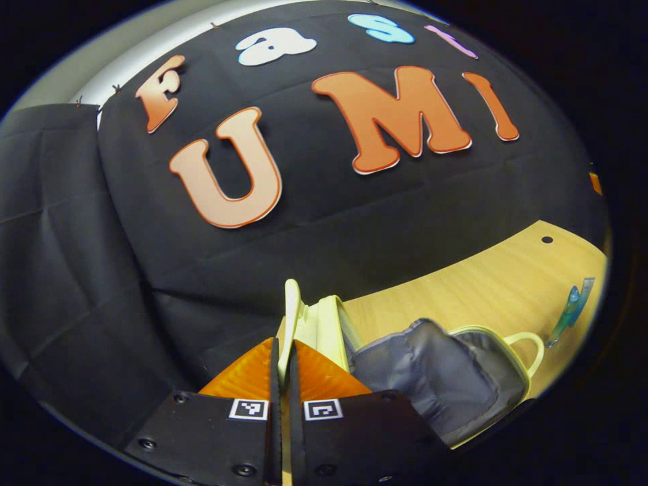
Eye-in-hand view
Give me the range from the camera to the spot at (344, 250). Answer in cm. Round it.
65 centimeters
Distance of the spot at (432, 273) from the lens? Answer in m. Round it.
0.70 meters
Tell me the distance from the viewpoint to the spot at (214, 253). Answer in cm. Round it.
61 centimeters
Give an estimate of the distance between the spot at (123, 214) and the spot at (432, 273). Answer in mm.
1125 millimeters
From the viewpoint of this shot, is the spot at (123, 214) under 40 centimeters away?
Nope
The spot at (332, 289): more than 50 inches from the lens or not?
Nope
